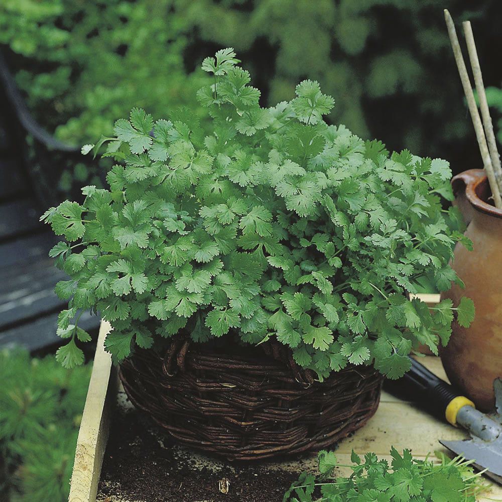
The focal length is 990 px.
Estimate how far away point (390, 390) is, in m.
1.188
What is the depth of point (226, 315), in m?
0.917
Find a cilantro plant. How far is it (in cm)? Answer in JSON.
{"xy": [258, 235], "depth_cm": 94.2}
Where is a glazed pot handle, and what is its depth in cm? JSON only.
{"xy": [461, 190], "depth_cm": 112.3}
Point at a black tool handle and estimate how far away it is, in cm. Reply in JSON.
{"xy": [426, 389], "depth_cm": 114.0}
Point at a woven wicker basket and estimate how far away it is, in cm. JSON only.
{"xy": [248, 400], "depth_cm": 97.0}
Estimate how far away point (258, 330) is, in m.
0.927
